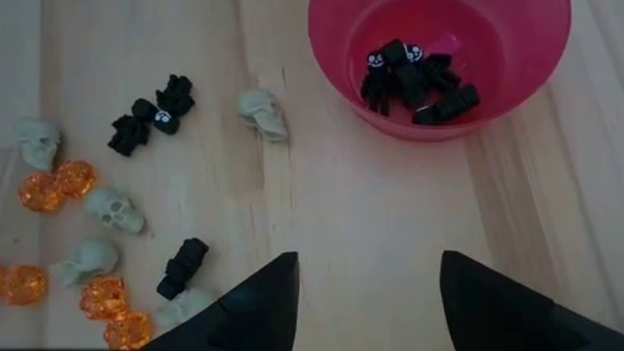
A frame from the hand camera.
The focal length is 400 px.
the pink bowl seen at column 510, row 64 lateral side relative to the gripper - Right.
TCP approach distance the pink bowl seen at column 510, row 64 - 13.1 cm.
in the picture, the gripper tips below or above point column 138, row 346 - Above.
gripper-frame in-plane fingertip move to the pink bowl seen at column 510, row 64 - 8.6 cm to the right; 4.8 cm up.
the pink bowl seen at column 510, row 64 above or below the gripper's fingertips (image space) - Above.
